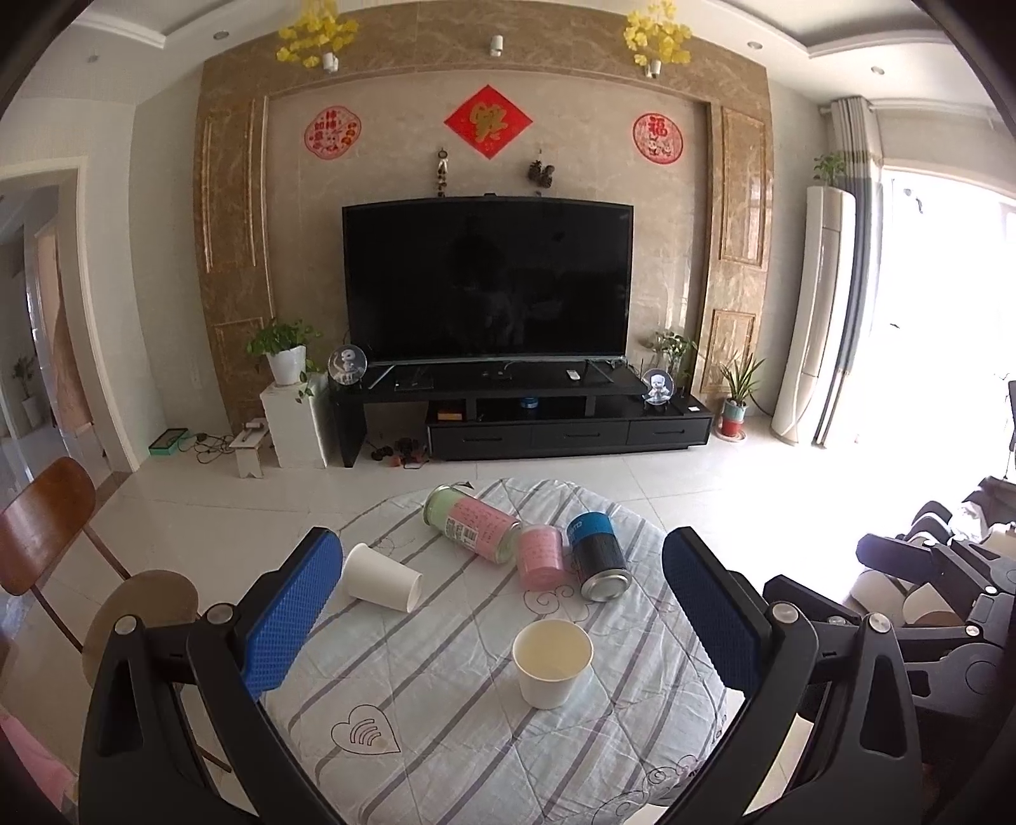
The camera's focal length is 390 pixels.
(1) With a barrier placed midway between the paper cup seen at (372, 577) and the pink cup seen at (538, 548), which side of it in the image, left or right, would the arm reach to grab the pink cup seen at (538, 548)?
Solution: Right
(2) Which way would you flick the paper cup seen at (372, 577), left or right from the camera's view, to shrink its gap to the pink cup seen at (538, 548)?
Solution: Right
